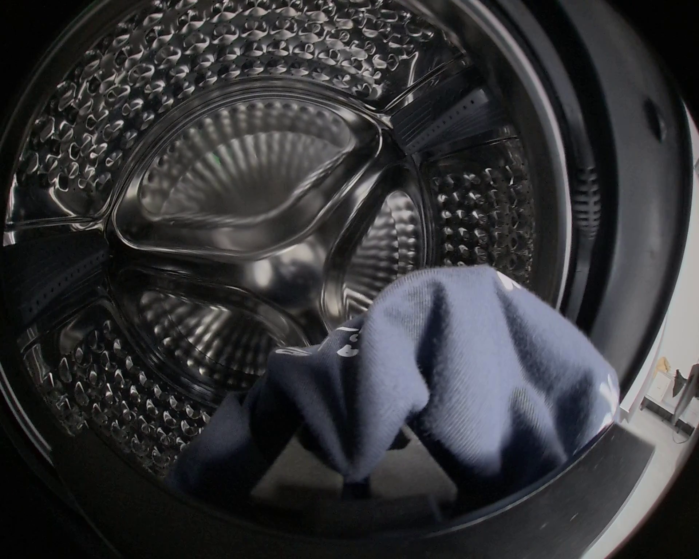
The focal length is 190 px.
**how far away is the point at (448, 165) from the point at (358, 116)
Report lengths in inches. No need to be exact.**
6

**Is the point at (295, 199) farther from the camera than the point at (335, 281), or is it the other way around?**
point at (335, 281)

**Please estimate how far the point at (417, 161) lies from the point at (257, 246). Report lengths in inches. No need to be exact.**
11

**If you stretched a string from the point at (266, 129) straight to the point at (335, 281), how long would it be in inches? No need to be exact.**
9

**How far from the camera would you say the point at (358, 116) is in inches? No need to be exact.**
9

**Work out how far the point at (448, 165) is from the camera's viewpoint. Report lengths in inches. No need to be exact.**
9

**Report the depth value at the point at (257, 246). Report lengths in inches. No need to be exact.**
8

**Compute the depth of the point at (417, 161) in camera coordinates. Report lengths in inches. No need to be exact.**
11

